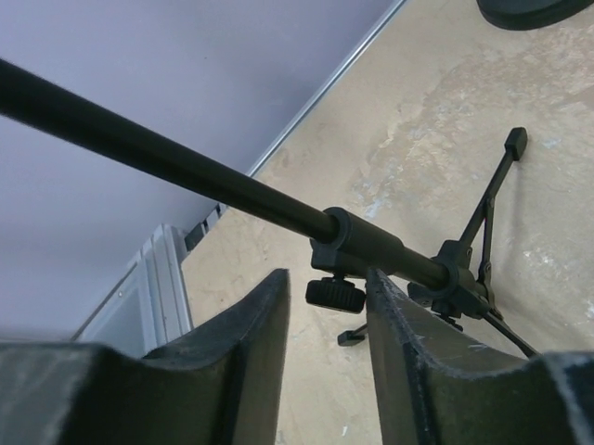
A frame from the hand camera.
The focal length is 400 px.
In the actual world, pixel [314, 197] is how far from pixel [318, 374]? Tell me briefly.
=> Around 16.2 centimeters.
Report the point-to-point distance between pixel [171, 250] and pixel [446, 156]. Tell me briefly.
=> I get 39.0 centimeters.
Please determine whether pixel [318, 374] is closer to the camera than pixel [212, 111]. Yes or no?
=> yes
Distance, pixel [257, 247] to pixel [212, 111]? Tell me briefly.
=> Estimated: 17.0 centimeters.
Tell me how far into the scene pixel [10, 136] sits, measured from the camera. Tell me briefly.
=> Somewhere near 43.0 centimeters.
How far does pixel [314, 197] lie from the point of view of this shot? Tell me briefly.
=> Pixel [314, 197] sits about 39.2 centimeters away.
